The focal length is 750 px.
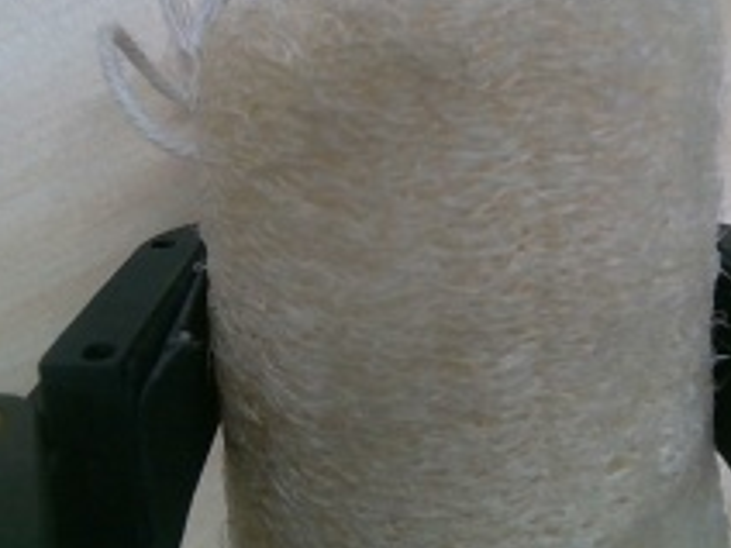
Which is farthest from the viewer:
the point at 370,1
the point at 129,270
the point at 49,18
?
the point at 49,18

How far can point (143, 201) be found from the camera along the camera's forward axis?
5.54 inches

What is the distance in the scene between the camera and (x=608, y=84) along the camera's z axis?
6.3cm

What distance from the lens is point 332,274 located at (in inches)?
2.70

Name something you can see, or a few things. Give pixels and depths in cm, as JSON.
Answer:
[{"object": "roll", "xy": [463, 329], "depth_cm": 6.7}]

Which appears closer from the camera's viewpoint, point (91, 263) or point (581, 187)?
point (581, 187)

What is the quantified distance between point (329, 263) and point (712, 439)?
4.6 cm

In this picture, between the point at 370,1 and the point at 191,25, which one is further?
the point at 191,25

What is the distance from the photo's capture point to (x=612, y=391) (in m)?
0.070

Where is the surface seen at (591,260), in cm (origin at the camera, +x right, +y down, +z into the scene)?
(2.0, -0.1, 6.7)

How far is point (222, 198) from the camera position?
0.244 feet

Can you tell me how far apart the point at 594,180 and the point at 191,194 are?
0.309 feet

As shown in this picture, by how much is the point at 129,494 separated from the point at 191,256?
0.029 m

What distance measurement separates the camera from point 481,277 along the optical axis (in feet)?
0.216

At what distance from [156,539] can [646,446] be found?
47 mm

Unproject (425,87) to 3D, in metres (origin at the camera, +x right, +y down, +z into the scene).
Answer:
(0.005, -0.016, 0.062)

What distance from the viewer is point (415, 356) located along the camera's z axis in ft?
0.224

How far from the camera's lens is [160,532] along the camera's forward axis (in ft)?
0.242
